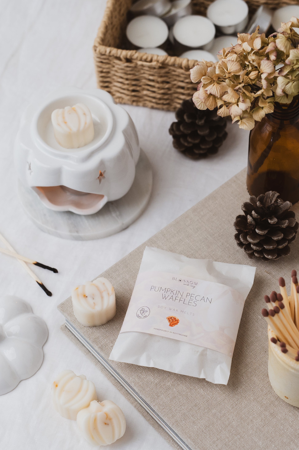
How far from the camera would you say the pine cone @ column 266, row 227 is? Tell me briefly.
About 0.501 m.
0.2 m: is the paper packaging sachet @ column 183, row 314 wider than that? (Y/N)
N
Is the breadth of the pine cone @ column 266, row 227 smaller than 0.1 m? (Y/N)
Y
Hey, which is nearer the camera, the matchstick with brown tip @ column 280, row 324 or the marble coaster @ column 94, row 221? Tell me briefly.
The matchstick with brown tip sits closer.
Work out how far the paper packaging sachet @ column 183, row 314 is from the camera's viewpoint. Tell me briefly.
About 0.478 m.
